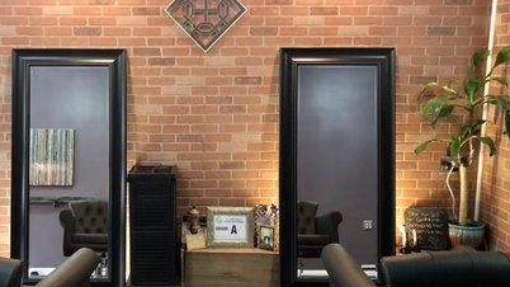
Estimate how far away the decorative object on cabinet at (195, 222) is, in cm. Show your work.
Opposite edges: (193, 206), (194, 234)
Real span ≈ 21.4 cm
Apparent span = √((194 - 193)² + (234 - 206)²) = 28 px
Focal length ≈ 590 px
Depth = focal length · real span / apparent span = 590 · 21.4 / 28 = 450.9 cm
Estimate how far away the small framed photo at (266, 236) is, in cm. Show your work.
Opposite edges: (266, 226), (266, 250)
Real span ≈ 17.6 cm
Apparent span = 250 - 226 = 24 px
Depth = focal length · real span / apparent span = 590 · 17.6 / 24 = 432.7 cm
